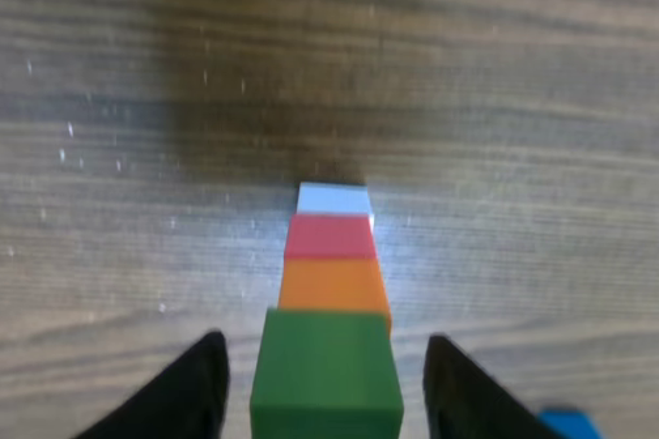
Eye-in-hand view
**Question:** Sorting items by how far they are from the camera, closest first, does the orange cube at (327, 284) come after the green cube at (327, 404)?
**Answer:** yes

**Question:** With depth measured from the camera, does `depth(the green cube at (327, 404)) < depth(the orange cube at (327, 284))` hold?
**Answer:** yes

